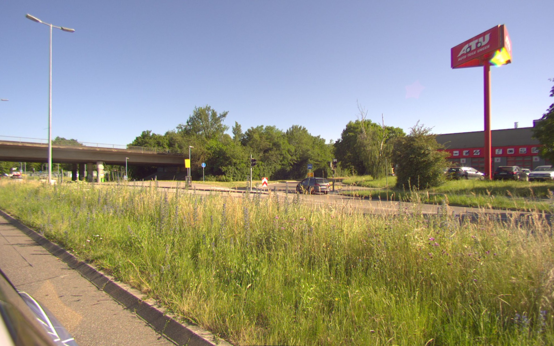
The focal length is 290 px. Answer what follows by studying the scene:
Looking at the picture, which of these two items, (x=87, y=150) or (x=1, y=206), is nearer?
(x=1, y=206)

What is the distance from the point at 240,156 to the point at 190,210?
56.6 meters

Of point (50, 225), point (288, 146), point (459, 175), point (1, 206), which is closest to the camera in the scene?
point (50, 225)

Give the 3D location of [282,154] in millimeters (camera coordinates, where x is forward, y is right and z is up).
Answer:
(70955, 2437, 4230)

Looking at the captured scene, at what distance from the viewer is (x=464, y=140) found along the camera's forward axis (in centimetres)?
4722

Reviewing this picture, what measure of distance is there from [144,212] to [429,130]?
2837 cm

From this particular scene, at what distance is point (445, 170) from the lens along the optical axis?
25.7 meters

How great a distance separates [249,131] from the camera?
249 feet

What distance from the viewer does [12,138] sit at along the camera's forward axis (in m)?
46.0

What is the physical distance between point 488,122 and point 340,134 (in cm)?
4957

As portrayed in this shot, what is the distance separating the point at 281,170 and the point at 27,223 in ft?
218

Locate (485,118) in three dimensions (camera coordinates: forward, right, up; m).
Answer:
(28.16, 20.84, 5.12)

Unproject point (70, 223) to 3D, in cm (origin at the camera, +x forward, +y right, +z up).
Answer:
(652, -459, -113)

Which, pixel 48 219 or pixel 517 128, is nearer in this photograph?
pixel 48 219

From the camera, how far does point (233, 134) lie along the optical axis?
249ft

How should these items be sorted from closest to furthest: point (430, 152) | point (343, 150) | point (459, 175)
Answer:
point (430, 152)
point (459, 175)
point (343, 150)

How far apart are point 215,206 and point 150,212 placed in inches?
76.6

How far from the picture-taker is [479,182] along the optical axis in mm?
25342

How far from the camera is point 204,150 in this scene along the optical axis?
208 ft

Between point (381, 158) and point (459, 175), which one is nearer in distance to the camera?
point (459, 175)

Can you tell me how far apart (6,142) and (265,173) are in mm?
46648

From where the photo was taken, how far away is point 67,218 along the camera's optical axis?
7343 mm

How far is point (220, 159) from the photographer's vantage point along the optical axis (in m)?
63.5
